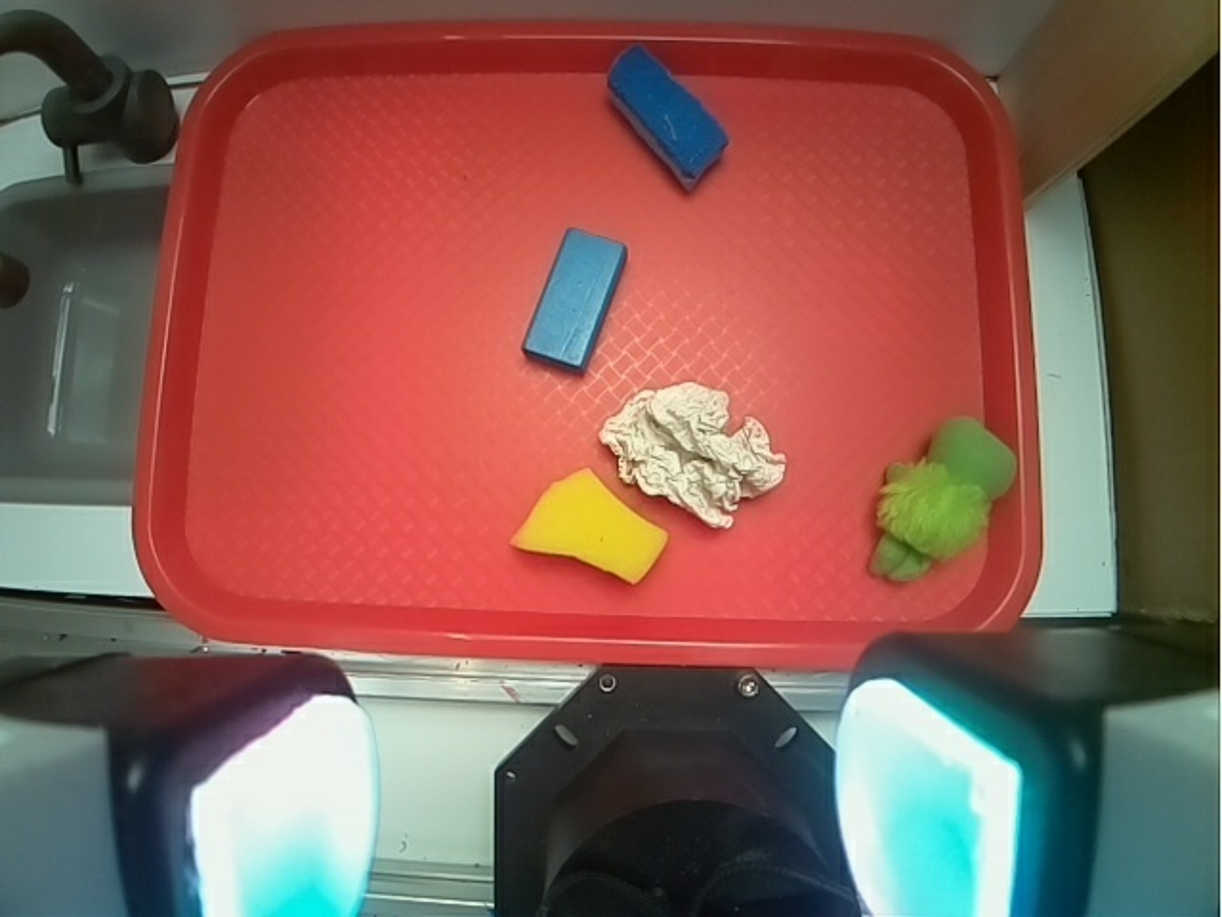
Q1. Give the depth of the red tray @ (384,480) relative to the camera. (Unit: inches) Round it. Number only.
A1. 11

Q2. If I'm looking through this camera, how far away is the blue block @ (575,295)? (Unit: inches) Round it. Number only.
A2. 11

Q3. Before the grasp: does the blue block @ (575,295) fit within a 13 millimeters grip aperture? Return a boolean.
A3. False

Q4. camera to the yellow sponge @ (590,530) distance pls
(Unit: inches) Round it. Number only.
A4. 10

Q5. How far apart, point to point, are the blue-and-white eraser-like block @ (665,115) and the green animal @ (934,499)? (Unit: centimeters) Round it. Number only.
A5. 21

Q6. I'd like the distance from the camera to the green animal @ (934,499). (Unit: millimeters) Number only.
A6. 254

